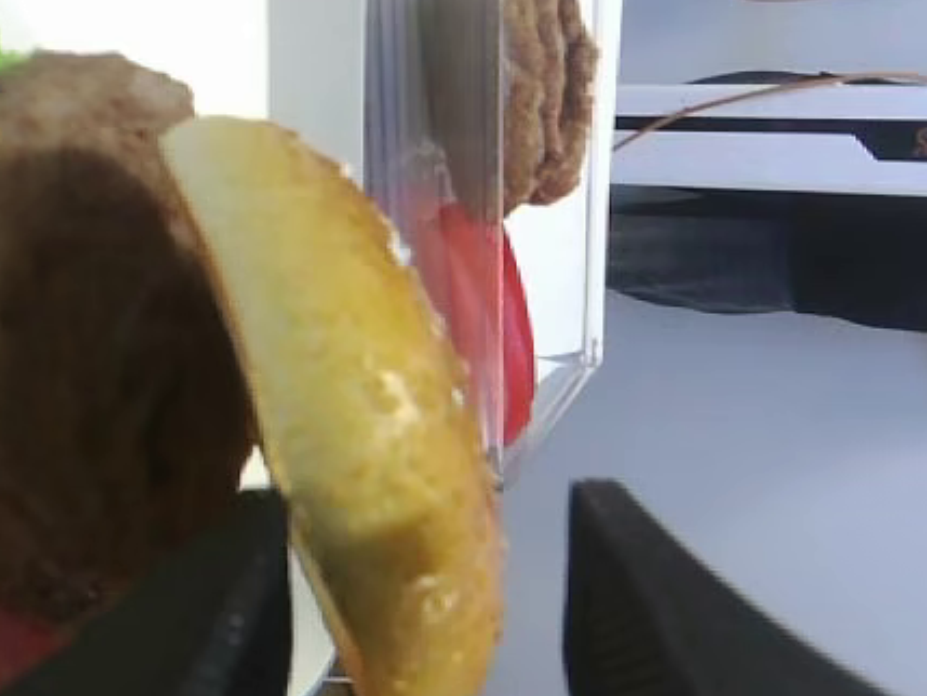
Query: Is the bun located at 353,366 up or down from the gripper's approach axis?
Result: Up
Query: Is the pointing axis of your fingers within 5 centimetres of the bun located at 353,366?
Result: Yes
